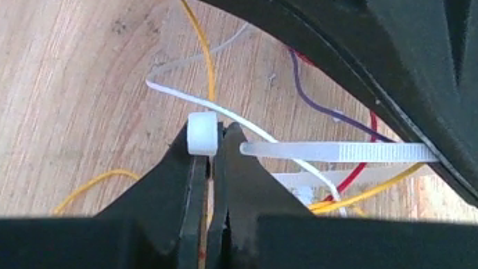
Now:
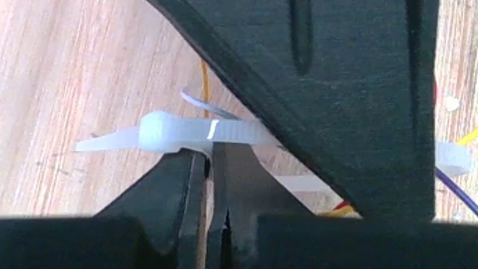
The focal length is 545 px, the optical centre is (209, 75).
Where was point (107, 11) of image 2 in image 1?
out of view
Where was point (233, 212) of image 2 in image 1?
on the gripper
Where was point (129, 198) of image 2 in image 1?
on the gripper
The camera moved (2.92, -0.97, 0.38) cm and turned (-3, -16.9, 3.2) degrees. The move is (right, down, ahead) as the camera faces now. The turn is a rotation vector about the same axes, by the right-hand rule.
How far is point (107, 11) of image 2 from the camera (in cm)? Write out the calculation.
In image 1: out of view, so can't triangulate
Estimated depth ≈ 34.7 cm
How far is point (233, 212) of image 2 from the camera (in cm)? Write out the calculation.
In image 1: it moves with the camera, so can't triangulate
Estimated depth ≈ 8.3 cm
